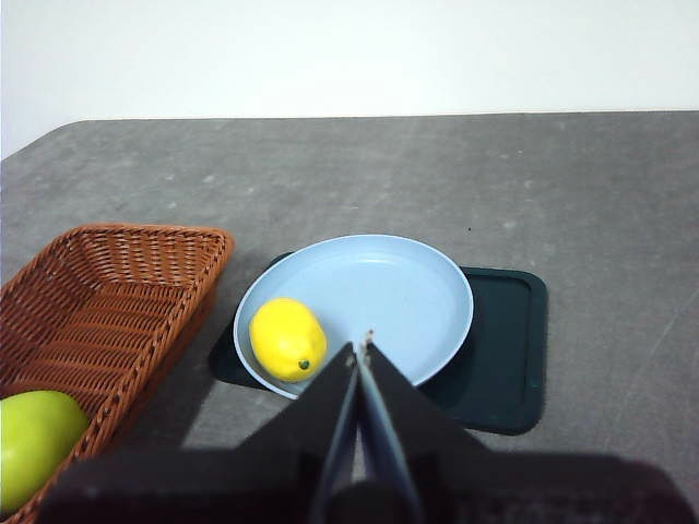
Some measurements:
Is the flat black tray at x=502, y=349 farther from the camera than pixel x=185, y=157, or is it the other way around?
pixel x=185, y=157

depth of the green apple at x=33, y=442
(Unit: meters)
0.300

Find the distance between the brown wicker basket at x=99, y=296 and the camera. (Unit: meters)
0.492

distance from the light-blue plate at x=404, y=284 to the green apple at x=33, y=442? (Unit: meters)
0.293

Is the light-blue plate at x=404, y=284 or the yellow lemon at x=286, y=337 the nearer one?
yellow lemon

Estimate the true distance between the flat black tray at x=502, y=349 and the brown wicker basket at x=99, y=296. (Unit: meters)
0.386

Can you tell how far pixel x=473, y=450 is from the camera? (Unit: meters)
0.073

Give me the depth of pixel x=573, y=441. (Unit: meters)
0.326

